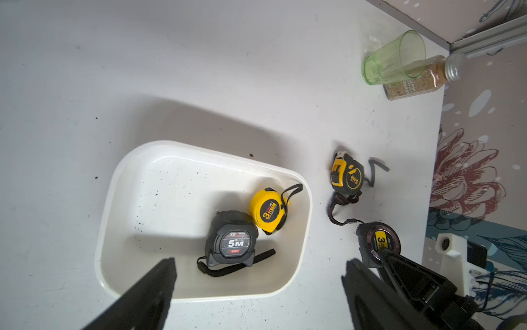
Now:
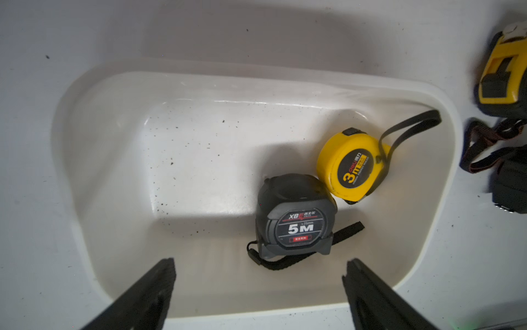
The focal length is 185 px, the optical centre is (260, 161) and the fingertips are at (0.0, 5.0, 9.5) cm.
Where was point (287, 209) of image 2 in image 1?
[229, 228]
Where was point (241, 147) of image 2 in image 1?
[205, 190]
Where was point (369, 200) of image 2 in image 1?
[278, 233]
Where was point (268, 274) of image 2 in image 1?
[210, 279]
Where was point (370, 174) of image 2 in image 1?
[278, 215]
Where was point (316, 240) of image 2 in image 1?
[244, 253]
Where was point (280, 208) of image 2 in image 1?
[225, 228]
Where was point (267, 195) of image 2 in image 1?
[218, 220]
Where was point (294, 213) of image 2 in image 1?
[233, 232]
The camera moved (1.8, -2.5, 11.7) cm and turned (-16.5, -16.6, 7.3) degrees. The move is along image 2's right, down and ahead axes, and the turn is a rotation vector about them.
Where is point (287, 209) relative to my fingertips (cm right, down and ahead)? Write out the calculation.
In image 1: (229, 228)
Lens distortion: small, but non-square pixels can throw off triangulation
Estimated depth ≈ 14.3 cm
Right of the camera ≈ 2.0 cm
Down from the camera ≈ 3.5 cm
Offset = (right, down, depth) − fingertips = (2.0, 3.5, 14.3) − (0.0, 5.0, 9.5) = (2.0, -1.5, 4.8) cm
Between the fingers? no
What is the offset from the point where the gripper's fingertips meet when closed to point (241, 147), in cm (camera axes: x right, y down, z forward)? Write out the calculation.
In image 1: (205, 190)
Lens distortion: small
Without the rotation = (205, 190) rotated by (16.5, 16.6, -7.3) degrees = (261, 139)
Shift in x = 261 − 241 = 20 px
Pixels from centre = 261 − 260 = 1 px
Depth = (focal length × move right − pixels from centre × move ahead) / shift = (185 × 1.8 − 1 × 11.7) / 20 = (333 − 11.7) / 20 = 321.3 / 20 = 16.1 cm
Right of the camera = (x − centre x) × depth / focal length = (241 − 260) × 16.1 / 185 = -1.7 cm
Down from the camera = (y − centre y) × depth / focal length = (147 − 161) × 16.1 / 185 = -1.2 cm
Offset = (right, down, depth) − fingertips = (-1.7, -1.2, 16.1) − (0.0, 5.0, 9.5) = (-1.7, -6.2, 6.6) cm
Between the fingers? no
